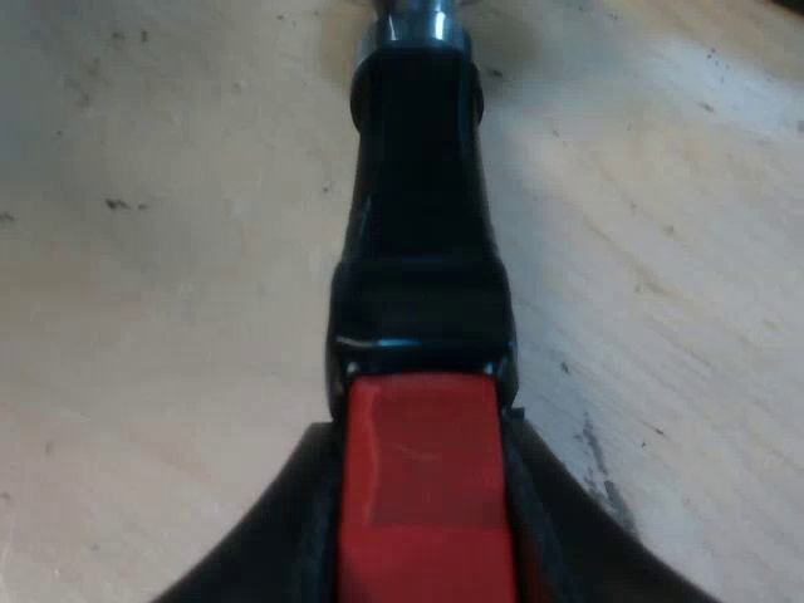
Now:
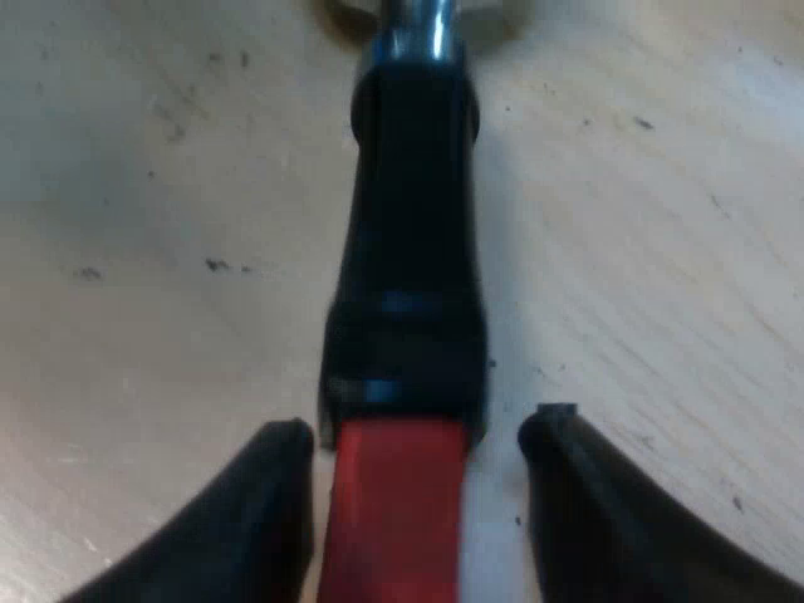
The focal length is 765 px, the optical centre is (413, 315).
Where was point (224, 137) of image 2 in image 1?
[125, 100]
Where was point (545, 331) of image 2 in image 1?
hidden
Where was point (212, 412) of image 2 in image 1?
[112, 324]
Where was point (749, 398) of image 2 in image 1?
[577, 292]
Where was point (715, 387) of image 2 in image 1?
[549, 284]
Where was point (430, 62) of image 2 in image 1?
moved
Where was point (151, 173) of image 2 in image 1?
[59, 133]
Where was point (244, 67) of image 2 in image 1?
[143, 42]
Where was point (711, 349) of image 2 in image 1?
[547, 255]
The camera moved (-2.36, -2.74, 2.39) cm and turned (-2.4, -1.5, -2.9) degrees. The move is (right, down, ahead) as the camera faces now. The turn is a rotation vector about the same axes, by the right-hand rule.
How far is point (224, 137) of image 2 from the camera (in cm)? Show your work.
Match in image 1: (125, 100)
Lens distortion: small
Corrected for the turn = (125, 100) rotated by (2.4, 1.5, 2.9) degrees = (156, 53)
Disparity in y = 53 - 137 = -84 px
Pixels from centre = 53 - 315 = -262 px
Depth = (focal length · move down - pixels from centre · move ahead) / disparity = (765 · (-2.74) - (-262) · 2.39) / (-84) = (-2096.1 - (-626.18)) / (-84) = -1469.92 / (-84) = 17.5 cm
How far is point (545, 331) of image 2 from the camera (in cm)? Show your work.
Match in image 1: hidden, so can't triangulate
Depth by eye ≈ 16.0 cm
